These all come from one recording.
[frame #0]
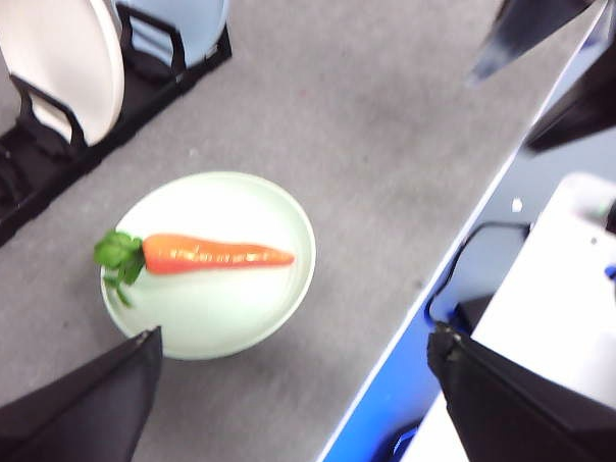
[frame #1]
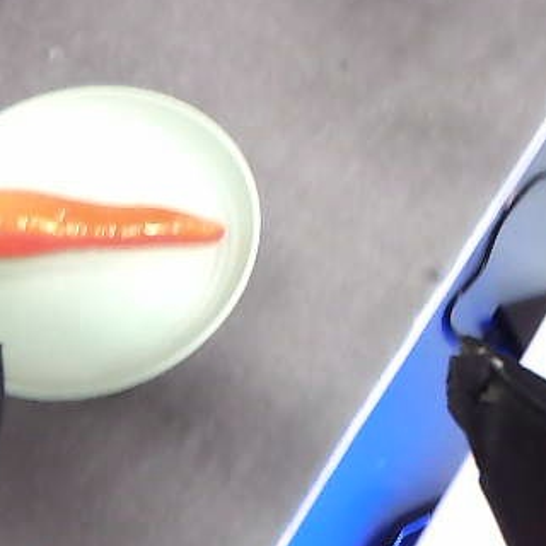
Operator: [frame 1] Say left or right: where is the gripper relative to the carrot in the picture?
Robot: Right.
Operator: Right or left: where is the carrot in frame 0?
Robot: Left.
